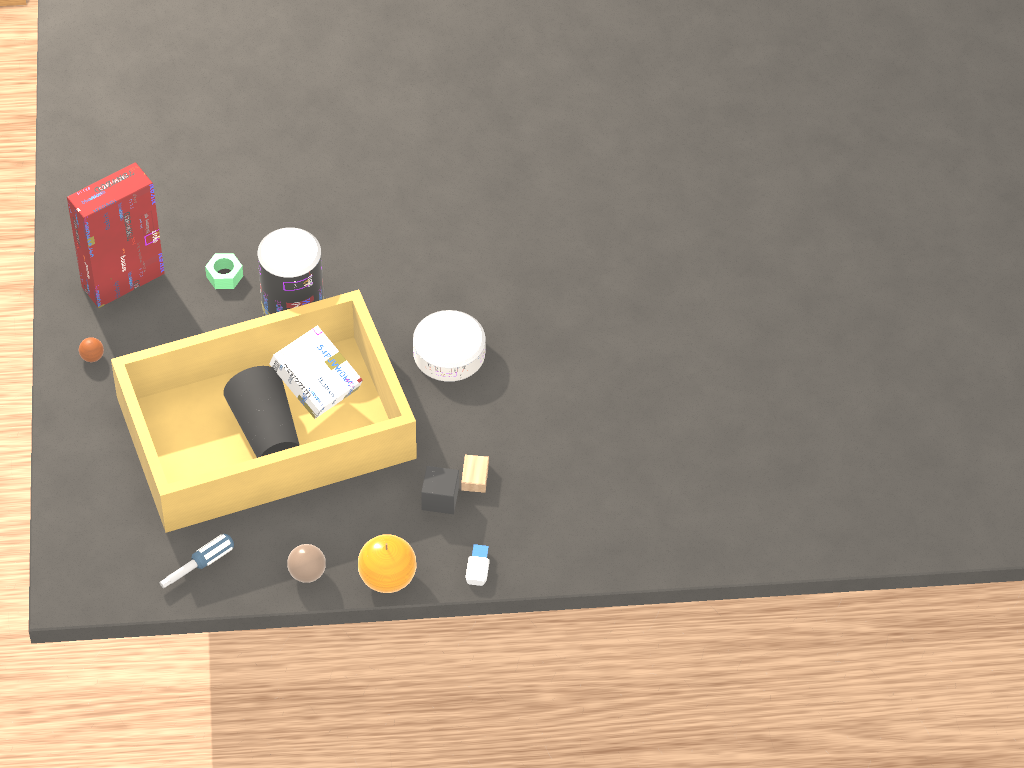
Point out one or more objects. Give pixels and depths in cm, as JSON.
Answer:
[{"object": "can", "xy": [449, 345], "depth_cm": 337.9}, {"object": "ball", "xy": [91, 349], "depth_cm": 337.7}]

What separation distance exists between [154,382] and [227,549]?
0.241m

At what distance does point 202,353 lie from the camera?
131.58 inches

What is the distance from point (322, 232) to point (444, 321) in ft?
0.732

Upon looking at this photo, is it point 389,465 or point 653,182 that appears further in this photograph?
point 653,182

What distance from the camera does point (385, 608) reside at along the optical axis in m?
3.210

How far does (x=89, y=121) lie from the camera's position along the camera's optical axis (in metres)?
3.618

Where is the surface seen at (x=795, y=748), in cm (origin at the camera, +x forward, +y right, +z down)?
(391.3, 38.4, 49.4)

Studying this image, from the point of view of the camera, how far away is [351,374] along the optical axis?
3319 mm

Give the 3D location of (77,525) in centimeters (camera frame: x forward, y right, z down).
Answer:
(326.5, -49.1, 16.0)

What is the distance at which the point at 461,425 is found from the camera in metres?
3.355

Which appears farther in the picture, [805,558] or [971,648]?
[971,648]

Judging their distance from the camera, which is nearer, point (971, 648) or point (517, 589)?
point (517, 589)

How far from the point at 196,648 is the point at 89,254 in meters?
0.813

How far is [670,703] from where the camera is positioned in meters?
3.951

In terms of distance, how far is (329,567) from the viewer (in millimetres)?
3238

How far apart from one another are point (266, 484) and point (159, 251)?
0.356 meters

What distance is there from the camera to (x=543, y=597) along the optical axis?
322.1 cm
